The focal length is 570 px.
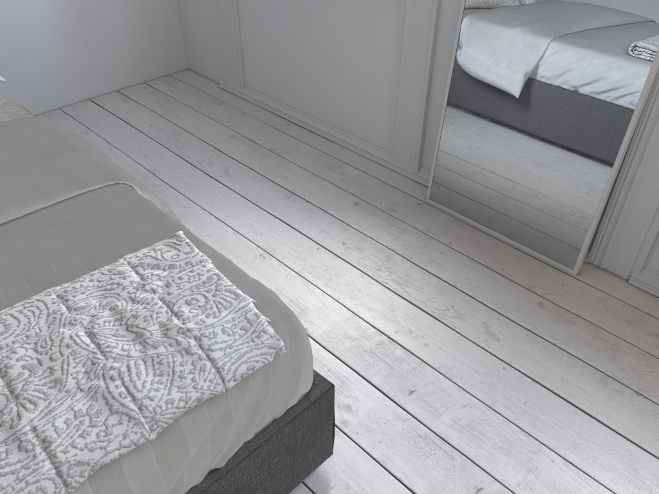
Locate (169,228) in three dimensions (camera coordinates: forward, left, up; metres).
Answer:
(1.36, 0.38, 0.04)

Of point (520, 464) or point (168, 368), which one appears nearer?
point (168, 368)

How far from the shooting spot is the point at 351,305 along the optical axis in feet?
6.27

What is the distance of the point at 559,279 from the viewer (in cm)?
202

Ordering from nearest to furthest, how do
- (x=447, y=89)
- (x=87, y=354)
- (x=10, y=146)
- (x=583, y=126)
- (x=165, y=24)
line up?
1. (x=87, y=354)
2. (x=10, y=146)
3. (x=583, y=126)
4. (x=447, y=89)
5. (x=165, y=24)

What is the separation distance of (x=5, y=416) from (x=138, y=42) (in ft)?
9.39

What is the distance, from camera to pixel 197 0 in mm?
3187

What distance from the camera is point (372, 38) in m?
2.40

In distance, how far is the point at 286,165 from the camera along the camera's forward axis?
264 cm

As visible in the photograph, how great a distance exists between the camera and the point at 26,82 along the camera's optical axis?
2.94 metres

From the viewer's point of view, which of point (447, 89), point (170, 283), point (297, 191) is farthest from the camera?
point (297, 191)

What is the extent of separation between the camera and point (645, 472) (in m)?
1.44

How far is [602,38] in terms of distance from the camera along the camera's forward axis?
168cm

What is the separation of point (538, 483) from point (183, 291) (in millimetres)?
1000

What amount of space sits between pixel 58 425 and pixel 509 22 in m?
1.73

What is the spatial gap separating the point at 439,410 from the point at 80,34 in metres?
2.68

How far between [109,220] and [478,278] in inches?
49.4

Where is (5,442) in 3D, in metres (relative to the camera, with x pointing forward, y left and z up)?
(0.84, 0.48, -0.29)

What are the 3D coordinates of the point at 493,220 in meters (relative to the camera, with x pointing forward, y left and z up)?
(2.20, -0.63, 0.09)

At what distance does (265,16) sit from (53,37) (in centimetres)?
111

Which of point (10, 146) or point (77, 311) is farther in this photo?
point (10, 146)

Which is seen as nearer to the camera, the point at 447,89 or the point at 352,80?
the point at 447,89

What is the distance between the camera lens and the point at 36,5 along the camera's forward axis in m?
2.81
